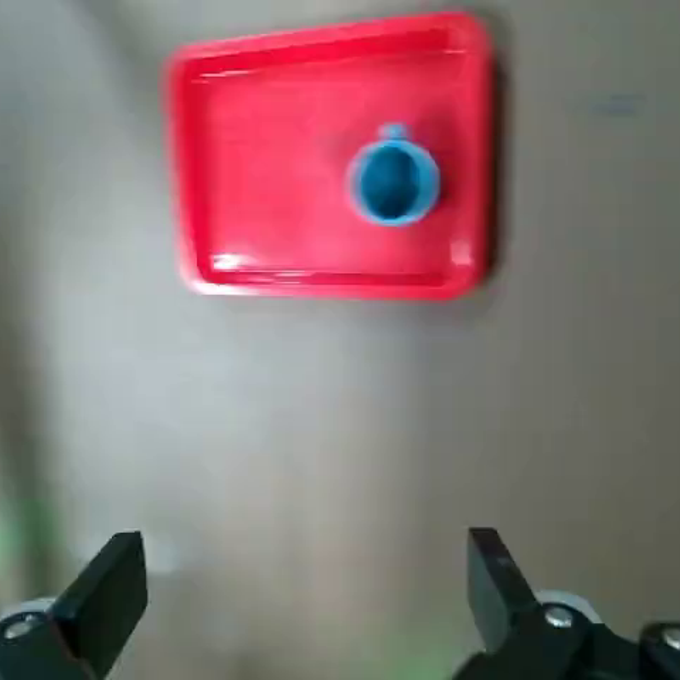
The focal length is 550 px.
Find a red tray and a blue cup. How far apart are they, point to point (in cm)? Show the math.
Red tray: at (274, 114), depth ≈ 58.7 cm
Blue cup: at (393, 170), depth ≈ 54.9 cm
Gap in the image plane ≈ 14.4 cm
Depth gap = 58.7 − 54.9 = 3.8 cm
Distance = √(gap in the image plane² + depth gap²) = √(14.4² + 3.8²) = 14.9 cm
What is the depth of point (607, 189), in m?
0.512
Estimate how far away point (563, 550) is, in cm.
60.5
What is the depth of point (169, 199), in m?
0.649
